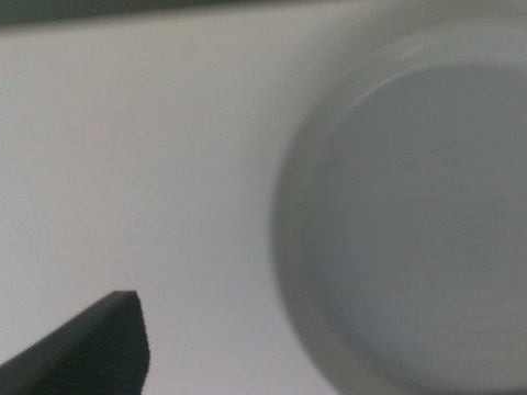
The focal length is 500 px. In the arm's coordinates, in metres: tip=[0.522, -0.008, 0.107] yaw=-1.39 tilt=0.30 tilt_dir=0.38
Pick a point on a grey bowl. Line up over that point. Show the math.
Grey bowl: at (460, 229)
Going straight down, the gripper lands at: (343, 240)
Gap right in the image ≈ 0.053 m
Gap up in the image ≈ 0.004 m
Image right, in the arm's axes = (cos(yaw), sin(yaw)) = (cos(-1.39), sin(-1.39)) = (0.180, -0.984)
Image up, in the arm's axes = (-sin(yaw), cos(yaw)) = (0.984, 0.180)
Move = gap right × image right + gap up × image up = 0.053 × (0.180, -0.984) + 0.004 × (0.984, 0.180) = (0.013, -0.051) m
New position = tip + move = (0.522, -0.008) + (0.013, -0.051) = (0.535, -0.059) m
Length of the move = √(0.013² + (-0.051)²) = 0.053 m
Lined up before the move (within 0.02 m)? 0.053 ≥ 0.02, so no
